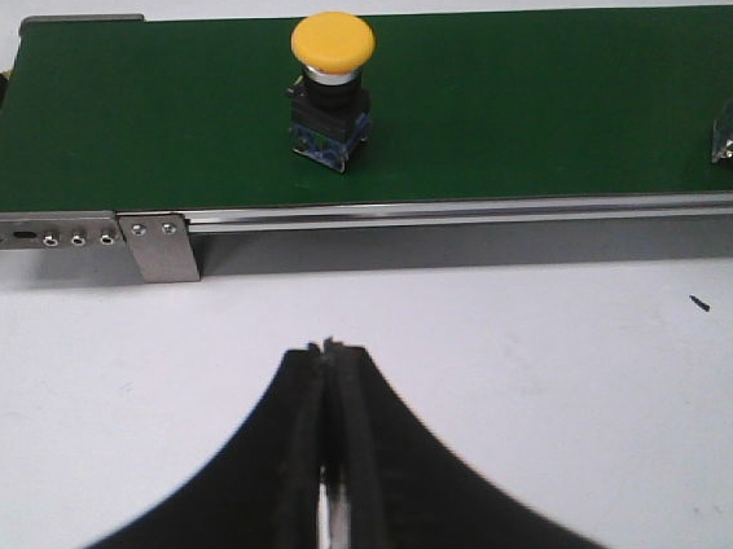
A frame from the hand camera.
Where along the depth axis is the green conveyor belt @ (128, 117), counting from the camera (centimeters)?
I'd say 36.4 cm.
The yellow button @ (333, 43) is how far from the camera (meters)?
I'd estimate 0.290 m.
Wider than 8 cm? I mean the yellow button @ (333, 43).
No
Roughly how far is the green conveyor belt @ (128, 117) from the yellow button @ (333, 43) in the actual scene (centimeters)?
Roughly 13.8 cm.
